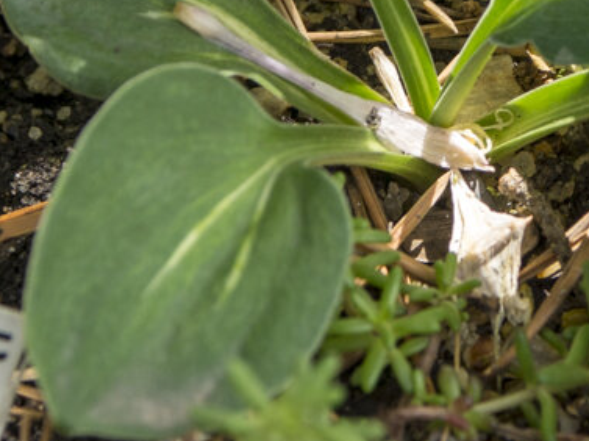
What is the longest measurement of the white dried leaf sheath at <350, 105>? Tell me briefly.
Around 5.9cm long.
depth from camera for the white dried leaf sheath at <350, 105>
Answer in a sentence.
Its depth is about 30.8cm.
